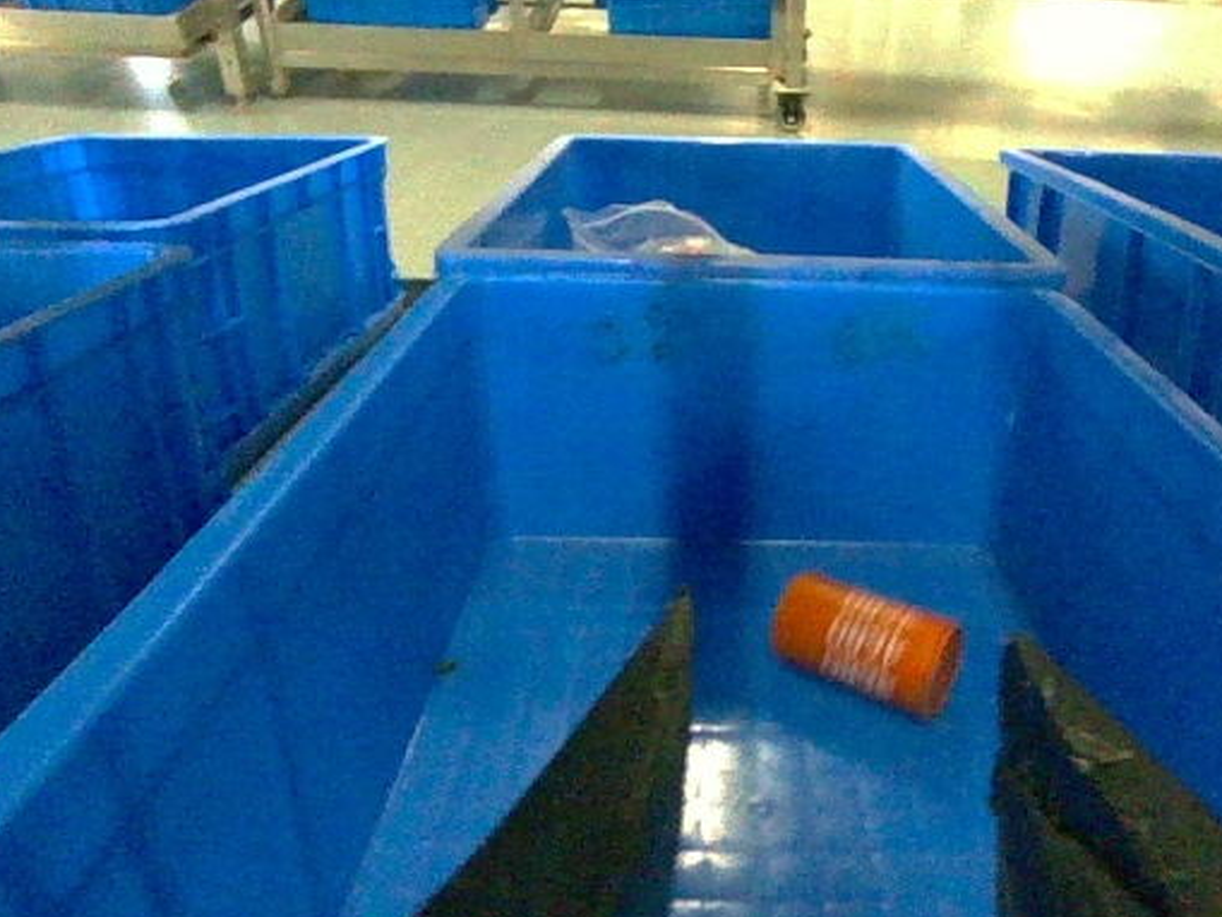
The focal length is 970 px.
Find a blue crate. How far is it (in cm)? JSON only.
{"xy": [277, 214], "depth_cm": 71.3}
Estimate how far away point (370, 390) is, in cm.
35.8
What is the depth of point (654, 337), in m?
0.510
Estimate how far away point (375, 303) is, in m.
0.910
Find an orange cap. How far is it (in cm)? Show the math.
Location: (896, 651)
Edge pixels: (852, 685), (882, 596)
Apparent size = √((882 - 852)² + (685 - 596)²) = 94 px
True size ≈ 4.1 cm
Depth = focal length · true size / apparent size = 970 · 4.1 / 94 = 42.3 cm
